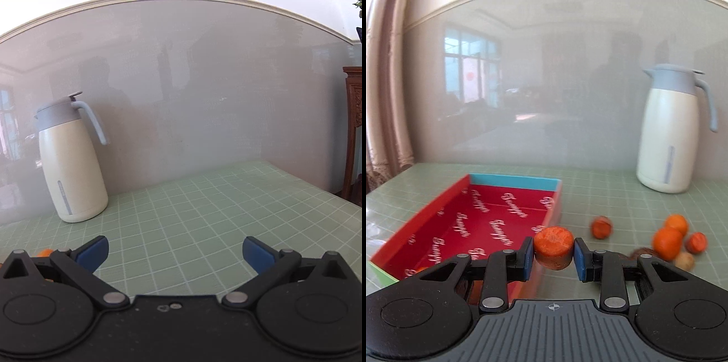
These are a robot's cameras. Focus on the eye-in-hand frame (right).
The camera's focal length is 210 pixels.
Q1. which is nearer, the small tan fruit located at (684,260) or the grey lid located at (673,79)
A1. The small tan fruit.

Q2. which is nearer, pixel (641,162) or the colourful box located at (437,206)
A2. The colourful box located at (437,206).

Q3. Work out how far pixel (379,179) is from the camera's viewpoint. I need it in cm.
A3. 55.7 centimeters.

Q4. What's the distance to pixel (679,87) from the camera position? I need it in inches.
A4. 12.1 inches.

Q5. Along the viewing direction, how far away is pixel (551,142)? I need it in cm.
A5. 54.1 centimeters.

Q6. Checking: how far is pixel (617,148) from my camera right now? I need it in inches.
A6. 19.8 inches.

